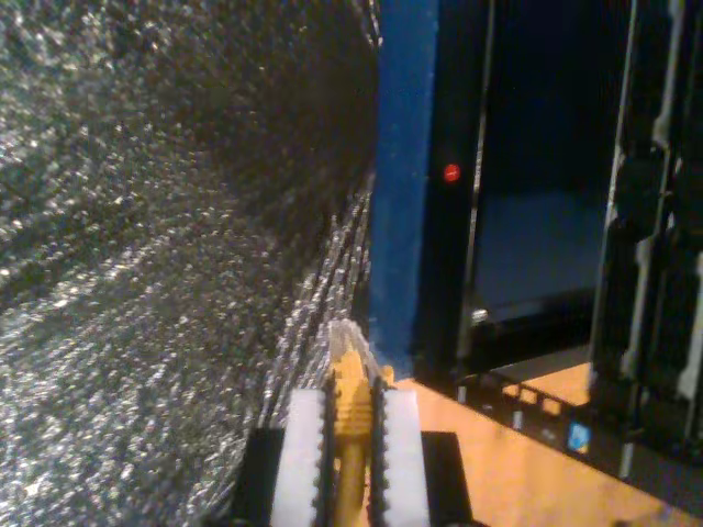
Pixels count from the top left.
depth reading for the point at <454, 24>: 394mm
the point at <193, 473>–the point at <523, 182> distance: 294mm
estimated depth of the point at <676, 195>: 313mm
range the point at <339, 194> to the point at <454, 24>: 133mm
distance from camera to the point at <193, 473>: 309mm
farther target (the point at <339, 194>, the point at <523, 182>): the point at <523, 182>
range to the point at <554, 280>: 524mm
